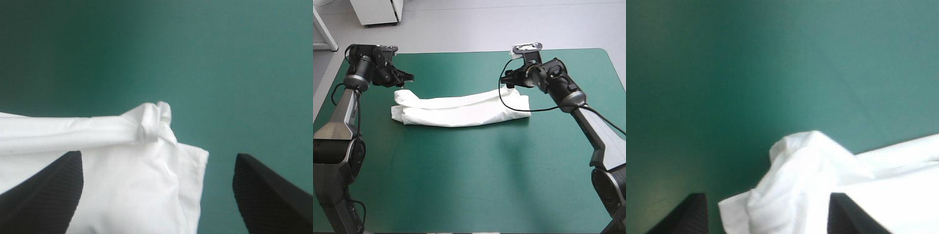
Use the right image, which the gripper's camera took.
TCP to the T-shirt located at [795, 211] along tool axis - 0.092 metres
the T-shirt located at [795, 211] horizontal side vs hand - right
